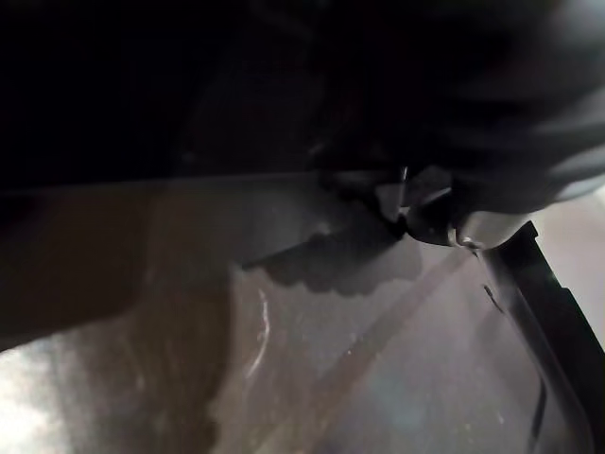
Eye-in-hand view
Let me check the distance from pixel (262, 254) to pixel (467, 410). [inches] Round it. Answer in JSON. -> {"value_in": 4}
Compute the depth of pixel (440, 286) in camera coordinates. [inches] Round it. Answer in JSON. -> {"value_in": 5}
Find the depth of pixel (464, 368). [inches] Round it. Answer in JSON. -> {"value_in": 4}
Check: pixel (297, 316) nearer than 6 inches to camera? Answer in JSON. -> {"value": true}
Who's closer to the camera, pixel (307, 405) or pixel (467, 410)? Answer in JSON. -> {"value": "pixel (307, 405)"}
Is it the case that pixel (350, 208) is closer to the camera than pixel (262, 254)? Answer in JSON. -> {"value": false}
